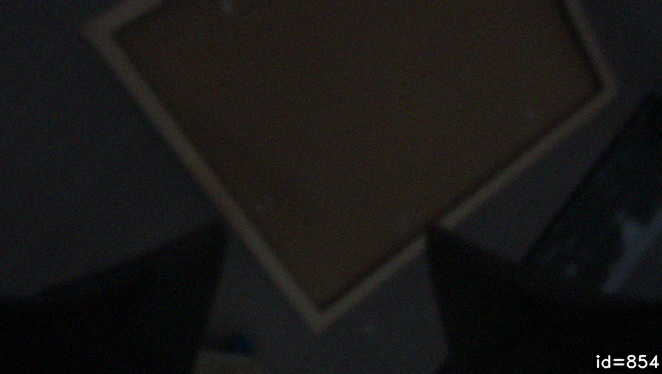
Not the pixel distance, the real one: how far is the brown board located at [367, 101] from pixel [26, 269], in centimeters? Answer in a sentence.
It comes to 33.9 cm.

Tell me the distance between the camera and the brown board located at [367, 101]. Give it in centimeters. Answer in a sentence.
That's 33.3 cm.

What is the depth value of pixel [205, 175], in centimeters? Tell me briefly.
Depth: 29.7 cm.

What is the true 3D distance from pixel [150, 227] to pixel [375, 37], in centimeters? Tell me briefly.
Roughly 28.0 cm.

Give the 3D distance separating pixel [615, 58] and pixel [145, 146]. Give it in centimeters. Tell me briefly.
Looks like 53.7 cm.

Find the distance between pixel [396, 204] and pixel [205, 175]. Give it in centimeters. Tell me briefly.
Around 18.8 cm, point to point.

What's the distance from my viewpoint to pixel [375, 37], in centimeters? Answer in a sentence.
The camera is 33.0 cm from pixel [375, 37].

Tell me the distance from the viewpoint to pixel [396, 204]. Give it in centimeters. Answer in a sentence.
It's about 34.8 cm away.

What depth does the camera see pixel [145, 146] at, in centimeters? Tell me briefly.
Depth: 30.1 cm.

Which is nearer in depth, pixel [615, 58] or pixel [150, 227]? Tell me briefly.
pixel [150, 227]

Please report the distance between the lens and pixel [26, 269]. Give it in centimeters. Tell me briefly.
28.6 cm, roughly.

